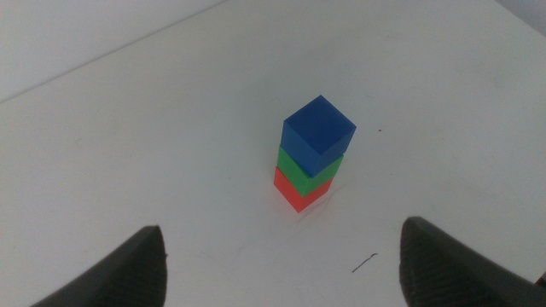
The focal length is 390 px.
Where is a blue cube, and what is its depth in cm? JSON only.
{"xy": [319, 129], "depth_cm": 34.9}
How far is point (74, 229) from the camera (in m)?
0.459
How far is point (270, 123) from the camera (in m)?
0.546
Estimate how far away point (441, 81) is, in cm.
60.2
